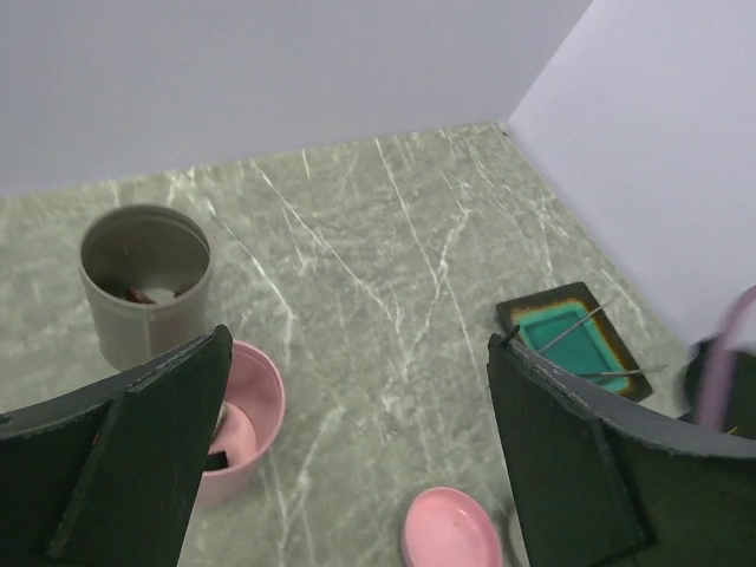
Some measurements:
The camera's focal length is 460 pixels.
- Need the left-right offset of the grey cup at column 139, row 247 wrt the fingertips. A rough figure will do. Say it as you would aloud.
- two hundred thirty millimetres left
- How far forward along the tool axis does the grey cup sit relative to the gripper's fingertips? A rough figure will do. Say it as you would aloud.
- two hundred thirty-three millimetres
